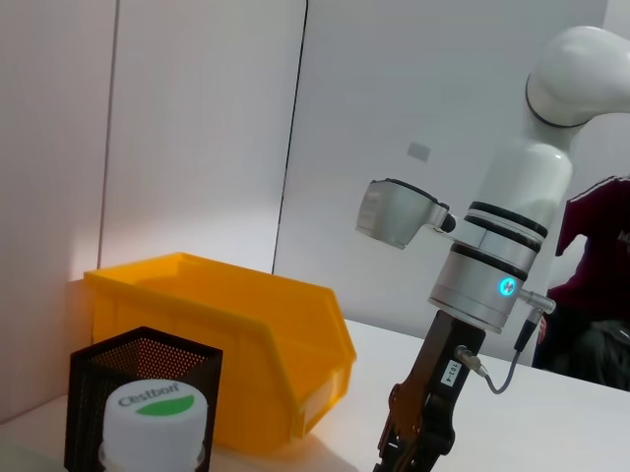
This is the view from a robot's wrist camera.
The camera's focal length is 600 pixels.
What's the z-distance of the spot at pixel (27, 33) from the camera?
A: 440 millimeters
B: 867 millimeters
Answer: A
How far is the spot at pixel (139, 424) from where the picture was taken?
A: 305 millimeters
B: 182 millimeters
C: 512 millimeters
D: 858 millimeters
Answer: B
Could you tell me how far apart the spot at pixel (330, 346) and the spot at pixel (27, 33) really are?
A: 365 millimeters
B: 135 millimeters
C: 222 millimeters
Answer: A
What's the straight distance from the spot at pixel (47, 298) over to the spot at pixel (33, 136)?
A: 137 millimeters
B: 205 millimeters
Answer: A
